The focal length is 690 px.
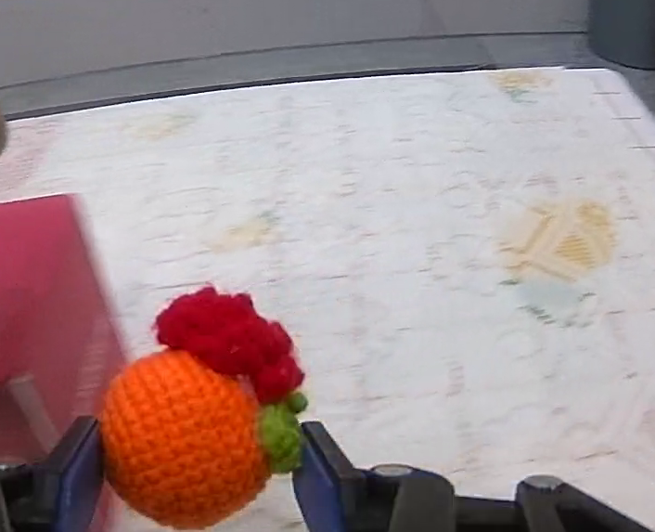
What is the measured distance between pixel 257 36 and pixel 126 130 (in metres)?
1.240

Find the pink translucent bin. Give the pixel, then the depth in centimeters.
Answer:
(19, 298), 24.5 centimeters

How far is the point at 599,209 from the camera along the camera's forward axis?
0.453 metres

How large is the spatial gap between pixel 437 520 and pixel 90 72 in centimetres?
191.3

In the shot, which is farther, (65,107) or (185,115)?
(65,107)

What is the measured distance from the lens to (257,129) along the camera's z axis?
0.577 meters

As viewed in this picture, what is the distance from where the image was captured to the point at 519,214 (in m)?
0.456

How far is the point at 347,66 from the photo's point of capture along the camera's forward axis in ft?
5.396

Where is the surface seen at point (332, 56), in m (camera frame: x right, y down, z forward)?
(0.023, -0.526, 1.703)

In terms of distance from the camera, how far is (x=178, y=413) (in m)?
0.126

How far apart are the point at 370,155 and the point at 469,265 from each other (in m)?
0.146

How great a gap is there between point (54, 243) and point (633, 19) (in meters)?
1.609

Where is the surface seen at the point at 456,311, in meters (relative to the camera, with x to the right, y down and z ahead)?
(0.074, 0.025, 0.390)

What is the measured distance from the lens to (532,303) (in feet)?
1.277

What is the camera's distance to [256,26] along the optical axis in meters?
1.731

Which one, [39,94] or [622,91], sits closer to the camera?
[622,91]

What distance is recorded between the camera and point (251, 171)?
524 millimetres

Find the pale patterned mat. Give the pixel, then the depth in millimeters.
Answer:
(444,223), 454 millimeters

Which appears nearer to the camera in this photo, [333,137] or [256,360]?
[256,360]
